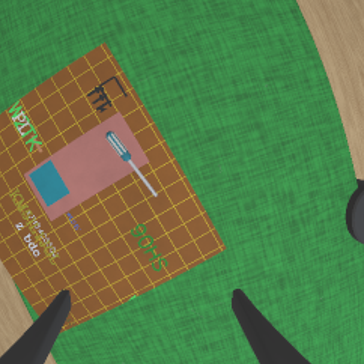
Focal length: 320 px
Calculate the distance from the spot at (137, 170) to the screwdriver near (125, 157). A rough figure will do.
Answer: 2 centimetres
How much is the distance from the spot at (99, 98) to the spot at (110, 62)? A rough figure will do.
Answer: 5 centimetres
Any idea how far the spot at (259, 128) is from the spot at (11, 228)? A rough figure will do.
Answer: 35 centimetres
Depth to the screwdriver near (125, 157), please. A rough figure will do.
Answer: 38 centimetres
